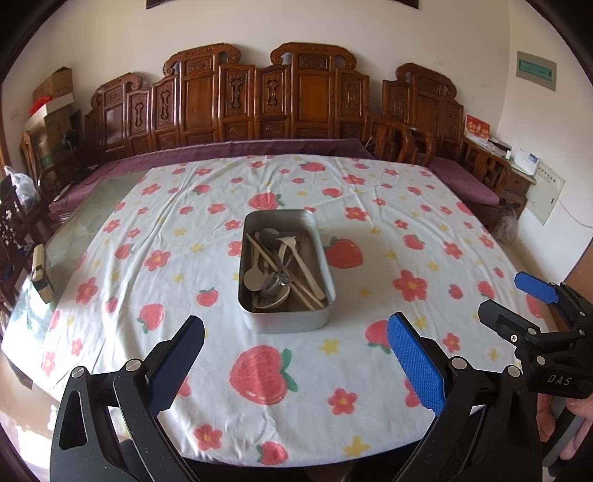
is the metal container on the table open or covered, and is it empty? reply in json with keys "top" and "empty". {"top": "open", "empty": false}
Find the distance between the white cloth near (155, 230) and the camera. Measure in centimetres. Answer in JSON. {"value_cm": 43.9}
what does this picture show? black grippers around a table with a fruit-and-flower patterned cloth and a metal tray of utensils, in a room with carved wooden seating.
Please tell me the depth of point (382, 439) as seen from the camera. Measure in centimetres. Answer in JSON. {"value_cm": 18.7}
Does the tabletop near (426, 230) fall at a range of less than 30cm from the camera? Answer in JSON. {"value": false}
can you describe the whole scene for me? a table with a white cloth printed with strawberries and flowers stands in a room, with a metal tray of spoons and other utensils on it. behind it is a carved dark wood bench with purple cushioning, plus a matching chair to the right. black gripper jaws with blue pads reach in from the bottom and right, and part of a hand shows at the right edge.
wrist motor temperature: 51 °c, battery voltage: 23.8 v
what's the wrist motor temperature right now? 51 °c
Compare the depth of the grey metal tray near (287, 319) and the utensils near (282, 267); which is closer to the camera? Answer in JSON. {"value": "grey metal tray"}
